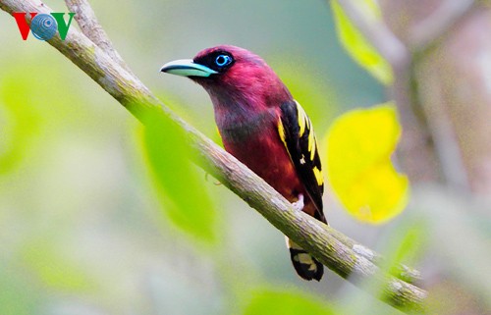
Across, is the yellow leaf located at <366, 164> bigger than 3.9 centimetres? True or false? True
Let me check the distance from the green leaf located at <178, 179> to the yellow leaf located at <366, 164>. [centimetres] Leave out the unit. 27.5
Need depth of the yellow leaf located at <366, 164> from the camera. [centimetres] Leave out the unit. 92.2
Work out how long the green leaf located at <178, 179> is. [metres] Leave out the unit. 0.084
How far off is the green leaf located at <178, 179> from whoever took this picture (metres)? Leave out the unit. 0.688
